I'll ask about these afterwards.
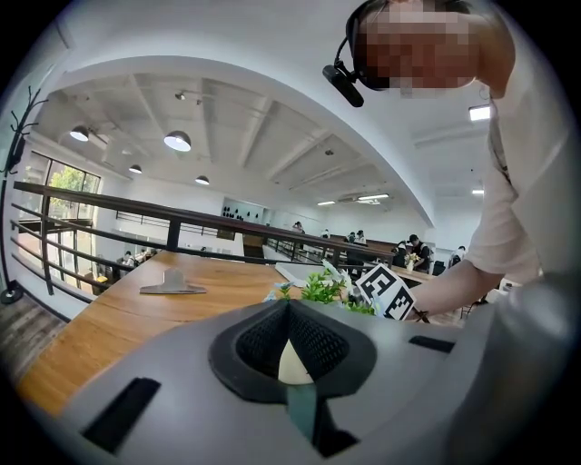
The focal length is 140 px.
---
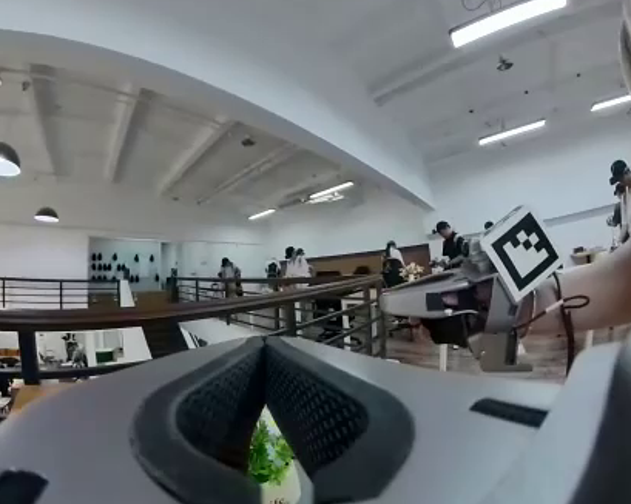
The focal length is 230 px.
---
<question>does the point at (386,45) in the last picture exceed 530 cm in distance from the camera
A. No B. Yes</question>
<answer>A</answer>
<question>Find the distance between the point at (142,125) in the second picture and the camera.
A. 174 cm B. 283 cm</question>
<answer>B</answer>
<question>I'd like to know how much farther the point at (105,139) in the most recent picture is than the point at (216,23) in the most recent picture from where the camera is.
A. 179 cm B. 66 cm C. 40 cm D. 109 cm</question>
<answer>A</answer>
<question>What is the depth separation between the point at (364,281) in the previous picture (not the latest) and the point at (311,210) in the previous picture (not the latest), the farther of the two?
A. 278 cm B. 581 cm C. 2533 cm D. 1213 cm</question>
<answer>B</answer>
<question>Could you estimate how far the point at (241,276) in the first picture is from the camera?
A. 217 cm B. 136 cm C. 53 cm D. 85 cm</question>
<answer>C</answer>
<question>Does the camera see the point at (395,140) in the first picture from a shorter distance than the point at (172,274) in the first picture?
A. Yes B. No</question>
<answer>B</answer>
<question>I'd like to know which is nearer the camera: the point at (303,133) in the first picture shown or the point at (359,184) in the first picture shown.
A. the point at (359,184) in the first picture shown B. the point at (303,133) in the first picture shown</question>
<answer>B</answer>
